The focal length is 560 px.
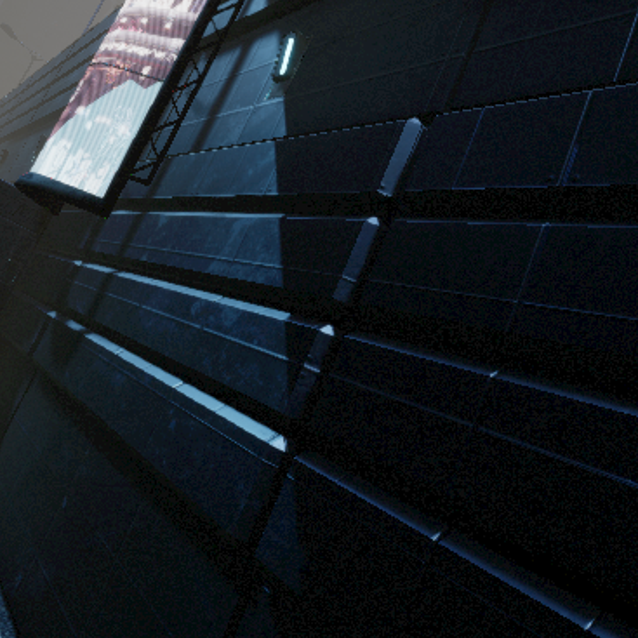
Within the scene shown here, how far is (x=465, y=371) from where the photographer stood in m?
3.39

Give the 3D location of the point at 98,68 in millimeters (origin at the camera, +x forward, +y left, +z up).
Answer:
(13838, 5968, 6774)

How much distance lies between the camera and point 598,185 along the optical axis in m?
3.29

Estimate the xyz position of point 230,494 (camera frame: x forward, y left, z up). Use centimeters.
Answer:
(424, 69, -129)

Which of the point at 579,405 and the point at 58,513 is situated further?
the point at 58,513

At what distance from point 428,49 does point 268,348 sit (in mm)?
3149

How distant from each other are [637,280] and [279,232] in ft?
9.88

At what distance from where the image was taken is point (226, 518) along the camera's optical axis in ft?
13.7

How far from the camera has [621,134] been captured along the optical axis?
332 centimetres

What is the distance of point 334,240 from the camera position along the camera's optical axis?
460cm

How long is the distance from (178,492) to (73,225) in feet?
21.8

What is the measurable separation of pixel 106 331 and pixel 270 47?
451 centimetres

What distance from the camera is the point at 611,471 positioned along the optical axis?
2738 millimetres

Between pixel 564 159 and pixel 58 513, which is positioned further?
pixel 58 513

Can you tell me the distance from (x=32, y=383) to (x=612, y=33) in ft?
27.6

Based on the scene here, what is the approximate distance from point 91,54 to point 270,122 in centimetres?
1209

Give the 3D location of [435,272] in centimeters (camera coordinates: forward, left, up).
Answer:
(380, -75, 33)

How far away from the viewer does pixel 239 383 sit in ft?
15.4

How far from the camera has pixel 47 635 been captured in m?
5.43

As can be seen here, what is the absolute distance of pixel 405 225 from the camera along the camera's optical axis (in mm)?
4142

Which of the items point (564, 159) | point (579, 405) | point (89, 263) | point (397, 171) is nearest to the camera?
point (579, 405)

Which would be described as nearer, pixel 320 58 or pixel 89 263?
pixel 320 58

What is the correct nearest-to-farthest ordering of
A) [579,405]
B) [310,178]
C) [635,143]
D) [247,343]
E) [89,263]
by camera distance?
[579,405] < [635,143] < [247,343] < [310,178] < [89,263]
